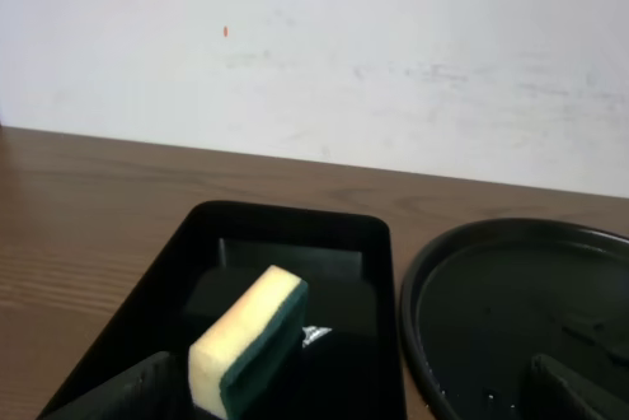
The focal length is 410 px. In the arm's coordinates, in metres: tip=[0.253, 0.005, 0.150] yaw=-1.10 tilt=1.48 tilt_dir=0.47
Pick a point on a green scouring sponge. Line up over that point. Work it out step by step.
Green scouring sponge: at (239, 351)
Where the gripper would land: below the picture
Gap right in the picture ≈ -0.052 m
Gap up in the picture ≈ 0.102 m
Picture right, in the arm's axes = (cos(yaw), sin(yaw)) = (cos(-1.10), sin(-1.10)) = (0.454, -0.891)
Picture up, in the arm's axes = (-sin(yaw), cos(yaw)) = (0.891, 0.454)
Move = gap right × picture right + gap up × picture up = -0.052 × (0.454, -0.891) + 0.102 × (0.891, 0.454) = (0.067, 0.093) m
New position = tip + move = (0.253, 0.005) + (0.067, 0.093) = (0.320, 0.098) m
Length of the move = √(0.067² + 0.093²) = 0.115 m
Lined up to begin with (within 0.02 m)? 0.115 ≥ 0.02, so no
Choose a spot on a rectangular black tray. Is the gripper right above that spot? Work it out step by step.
Rectangular black tray: at (338, 414)
Where the gripper would land: below the picture
Gap right in the picture ≈ 0.010 m
Gap up in the picture ≈ 0.103 m
Picture right, in the arm's axes = (cos(yaw), sin(yaw)) = (cos(-1.10), sin(-1.10)) = (0.454, -0.891)
Picture up, in the arm's axes = (-sin(yaw), cos(yaw)) = (0.891, 0.454)
Move = gap right × picture right + gap up × picture up = 0.010 × (0.454, -0.891) + 0.103 × (0.891, 0.454) = (0.096, 0.038) m
New position = tip + move = (0.253, 0.005) + (0.096, 0.038) = (0.349, 0.043) m
Length of the move = √(0.096² + 0.038²) = 0.103 m
Lined up (within 0.02 m)? 0.103 ≥ 0.02, so no
